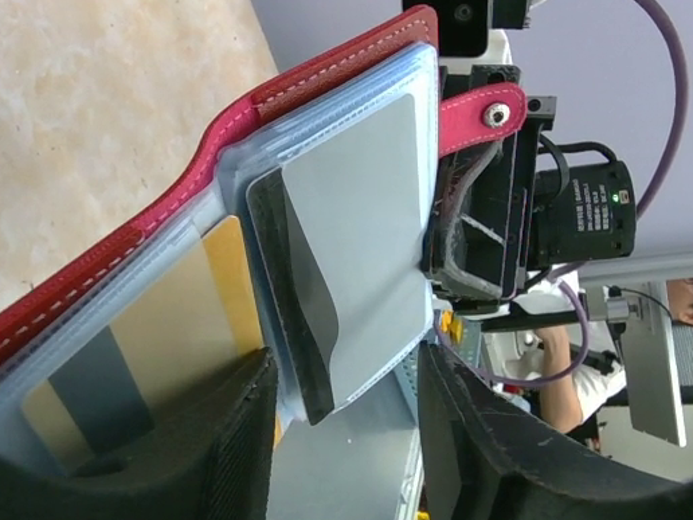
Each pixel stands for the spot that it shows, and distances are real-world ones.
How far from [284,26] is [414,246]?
0.598m

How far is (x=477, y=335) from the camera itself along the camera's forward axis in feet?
3.434

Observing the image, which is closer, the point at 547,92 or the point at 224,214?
the point at 224,214

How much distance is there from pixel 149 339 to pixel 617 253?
282 millimetres

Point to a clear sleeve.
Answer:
(407,108)

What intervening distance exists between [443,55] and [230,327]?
21.3 cm

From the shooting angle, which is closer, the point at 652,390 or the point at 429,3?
the point at 429,3

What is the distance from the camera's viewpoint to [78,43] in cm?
40.2

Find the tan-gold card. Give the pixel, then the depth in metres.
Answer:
[179,324], 0.112 metres

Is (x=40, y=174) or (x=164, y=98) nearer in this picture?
(x=40, y=174)

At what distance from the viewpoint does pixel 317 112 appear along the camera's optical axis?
0.128m

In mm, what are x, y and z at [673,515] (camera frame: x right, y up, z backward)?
(23, -18, -39)

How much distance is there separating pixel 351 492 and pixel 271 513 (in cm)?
18.6

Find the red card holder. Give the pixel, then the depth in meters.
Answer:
(85, 276), 0.098 meters

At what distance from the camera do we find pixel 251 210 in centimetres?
12.1

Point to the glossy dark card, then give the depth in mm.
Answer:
(352, 255), 150 mm

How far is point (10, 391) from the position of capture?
8.8 cm

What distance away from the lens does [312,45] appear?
0.705 m

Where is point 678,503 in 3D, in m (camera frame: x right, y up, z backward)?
(0.023, -0.017, -0.038)

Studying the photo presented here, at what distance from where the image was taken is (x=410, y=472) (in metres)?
0.899

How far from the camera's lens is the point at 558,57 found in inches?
25.18
